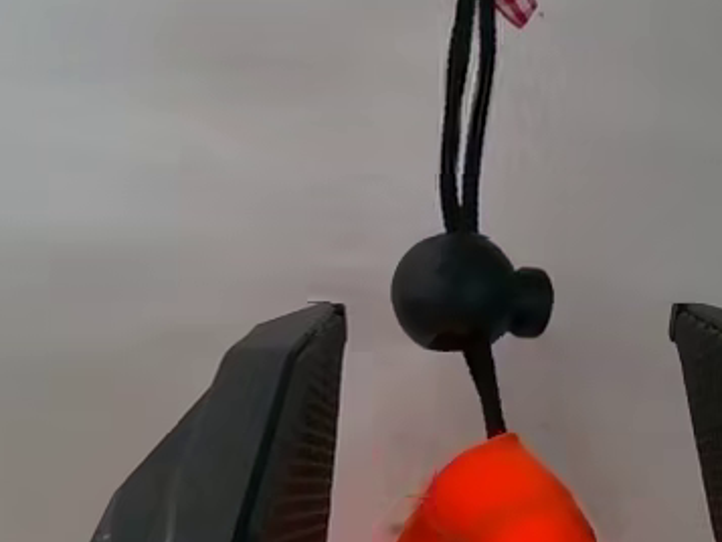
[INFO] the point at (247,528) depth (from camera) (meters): 0.06
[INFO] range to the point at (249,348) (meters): 0.08
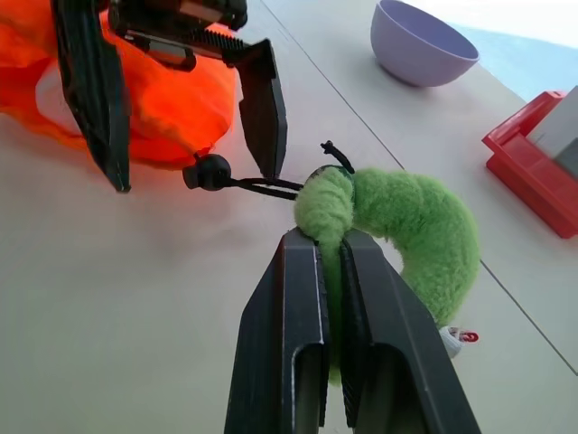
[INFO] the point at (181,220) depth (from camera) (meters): 0.19
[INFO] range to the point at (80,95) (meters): 0.13
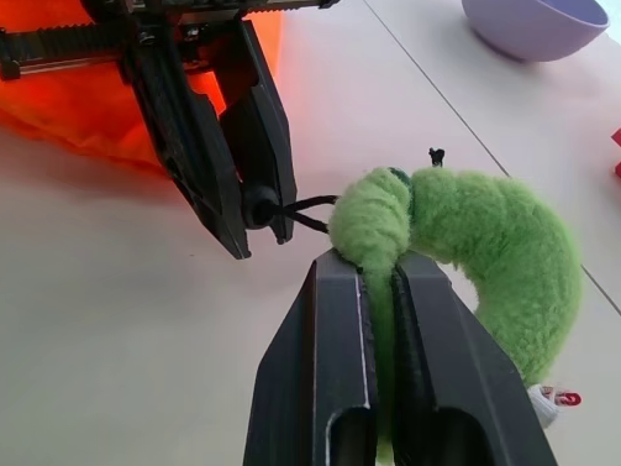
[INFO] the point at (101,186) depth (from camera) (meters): 0.18
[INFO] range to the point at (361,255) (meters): 0.08
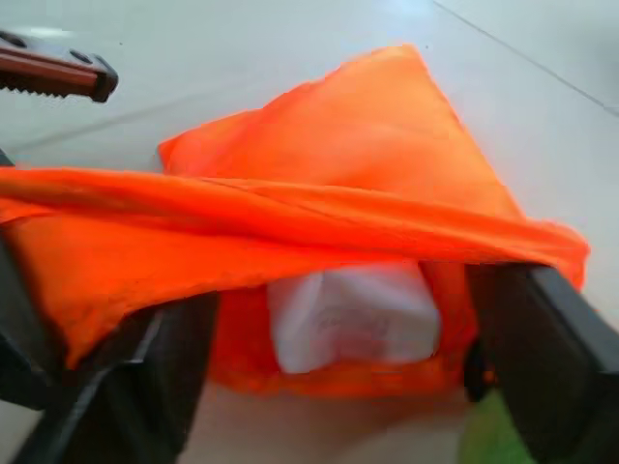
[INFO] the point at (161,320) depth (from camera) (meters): 0.06
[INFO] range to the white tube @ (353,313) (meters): 0.09
